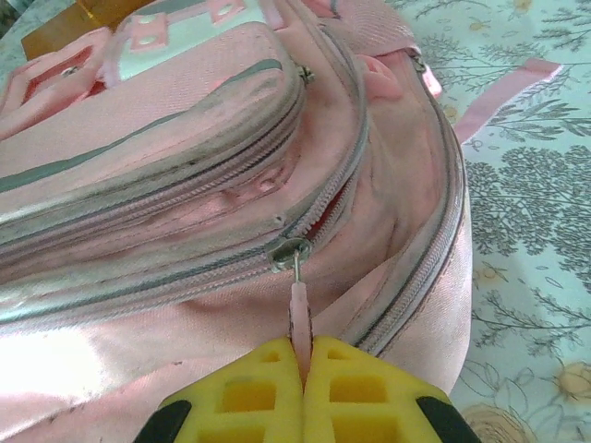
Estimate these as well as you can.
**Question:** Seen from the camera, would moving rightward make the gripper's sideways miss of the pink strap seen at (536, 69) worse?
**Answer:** no

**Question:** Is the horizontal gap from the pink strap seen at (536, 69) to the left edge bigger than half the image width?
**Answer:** yes

